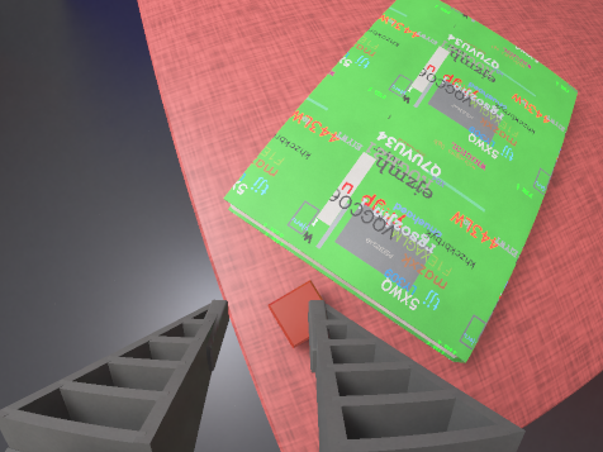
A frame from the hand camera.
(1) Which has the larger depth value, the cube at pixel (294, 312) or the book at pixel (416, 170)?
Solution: The book lies farther out.
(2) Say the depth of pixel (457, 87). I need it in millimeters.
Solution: 259 mm, roughly.
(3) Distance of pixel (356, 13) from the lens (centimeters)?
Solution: Looks like 30.3 cm.
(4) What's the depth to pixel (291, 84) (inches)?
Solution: It's roughly 10.9 in from the lens.
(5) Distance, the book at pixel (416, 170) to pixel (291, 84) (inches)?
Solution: About 4.3 in apart.
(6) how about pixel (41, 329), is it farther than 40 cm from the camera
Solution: yes
